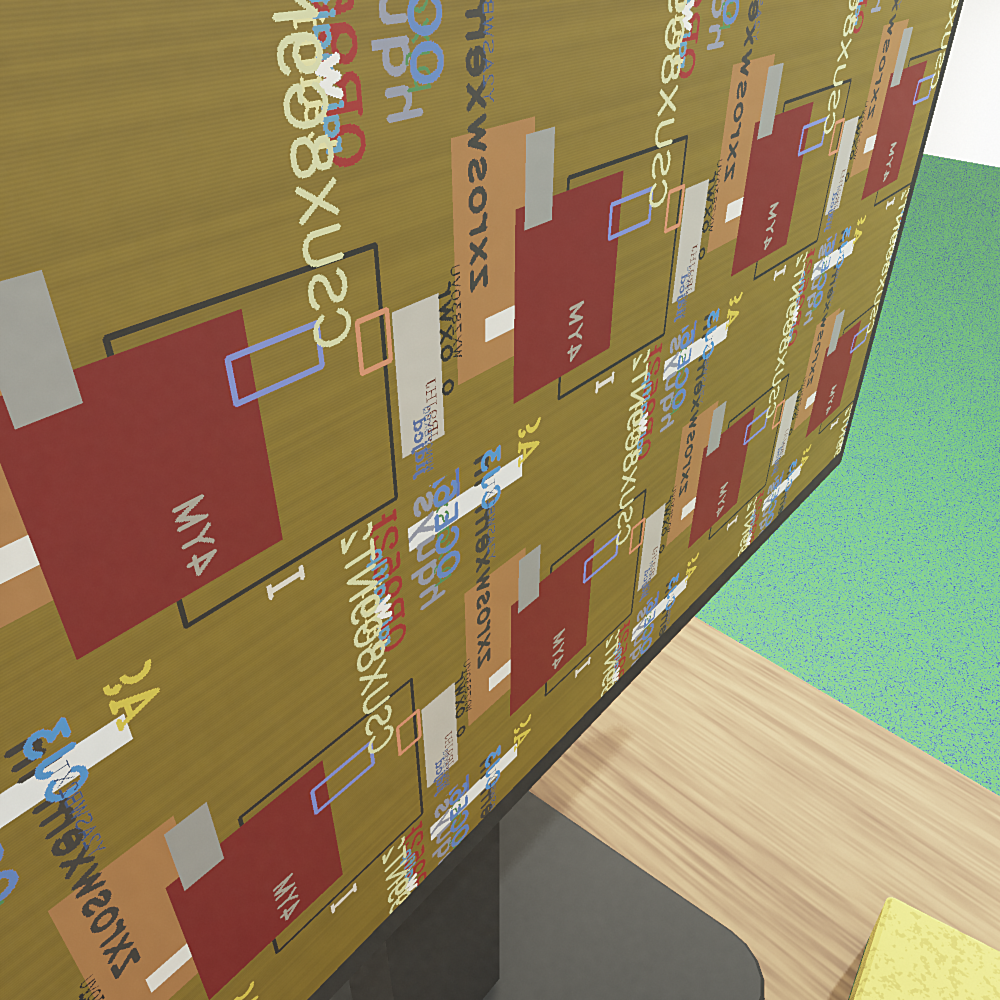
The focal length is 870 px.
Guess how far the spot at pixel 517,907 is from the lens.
0.390 m
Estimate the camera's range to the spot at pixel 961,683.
1.391 m
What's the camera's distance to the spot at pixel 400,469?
0.173 m
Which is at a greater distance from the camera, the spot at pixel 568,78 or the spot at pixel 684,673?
the spot at pixel 684,673
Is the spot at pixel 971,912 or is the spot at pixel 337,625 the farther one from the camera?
the spot at pixel 971,912
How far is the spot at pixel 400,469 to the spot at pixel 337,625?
0.034 m
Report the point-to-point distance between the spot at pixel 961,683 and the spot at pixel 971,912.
1.126 m
